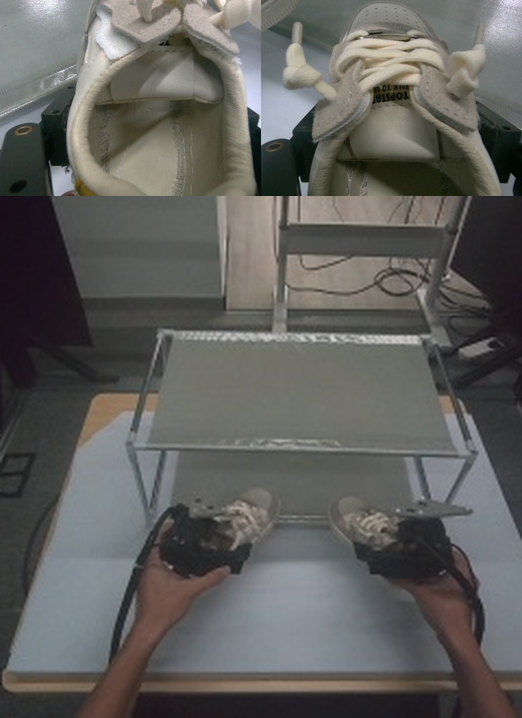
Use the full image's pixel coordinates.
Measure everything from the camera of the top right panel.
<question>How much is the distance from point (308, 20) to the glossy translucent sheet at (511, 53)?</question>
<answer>268 millimetres</answer>
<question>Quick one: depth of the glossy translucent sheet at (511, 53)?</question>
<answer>203 millimetres</answer>
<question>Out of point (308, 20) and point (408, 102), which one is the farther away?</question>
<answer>Point (308, 20)</answer>
